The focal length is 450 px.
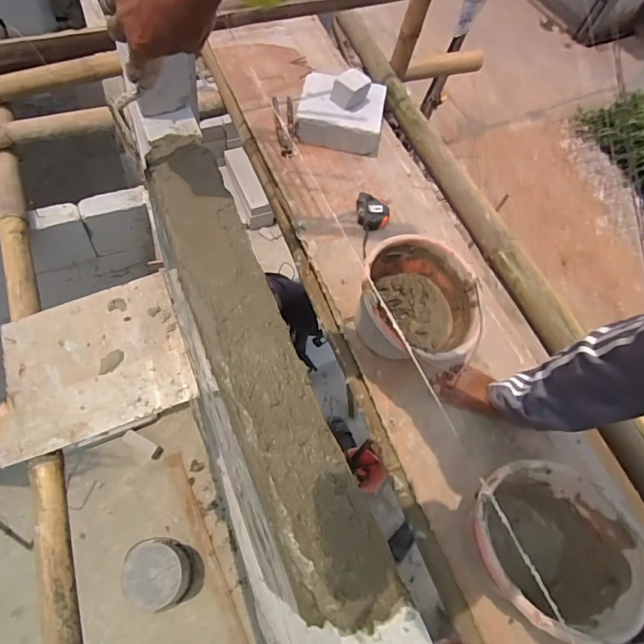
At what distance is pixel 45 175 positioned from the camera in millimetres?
2129

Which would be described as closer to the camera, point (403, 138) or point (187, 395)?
point (187, 395)

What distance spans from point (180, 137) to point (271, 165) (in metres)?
0.562

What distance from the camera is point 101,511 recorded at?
2368mm

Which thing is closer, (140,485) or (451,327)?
(451,327)

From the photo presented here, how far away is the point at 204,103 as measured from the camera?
1363 millimetres

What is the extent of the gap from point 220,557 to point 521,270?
2.128m

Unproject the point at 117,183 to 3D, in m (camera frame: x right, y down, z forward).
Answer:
(-1.149, -0.772, 2.369)

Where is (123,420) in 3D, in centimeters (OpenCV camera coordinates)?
(-42.9, 21.0, 91.0)

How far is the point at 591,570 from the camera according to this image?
0.802m

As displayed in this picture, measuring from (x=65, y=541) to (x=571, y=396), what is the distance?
38.19 inches

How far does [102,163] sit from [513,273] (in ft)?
6.736

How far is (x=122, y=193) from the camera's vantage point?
1.297 meters

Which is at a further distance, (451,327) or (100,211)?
(100,211)

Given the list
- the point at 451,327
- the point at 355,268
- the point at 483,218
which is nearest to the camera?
the point at 451,327

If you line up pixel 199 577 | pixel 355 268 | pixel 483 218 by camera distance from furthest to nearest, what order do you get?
pixel 199 577 > pixel 483 218 > pixel 355 268

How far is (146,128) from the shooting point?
0.594 meters

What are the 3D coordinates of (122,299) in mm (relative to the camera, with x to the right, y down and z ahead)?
(-480, -53, 1016)

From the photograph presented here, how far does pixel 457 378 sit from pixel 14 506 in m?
2.452

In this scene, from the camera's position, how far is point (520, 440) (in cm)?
96.5

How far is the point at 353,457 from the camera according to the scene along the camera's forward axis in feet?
9.144

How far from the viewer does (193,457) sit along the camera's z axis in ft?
8.637

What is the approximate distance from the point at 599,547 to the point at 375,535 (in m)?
0.585
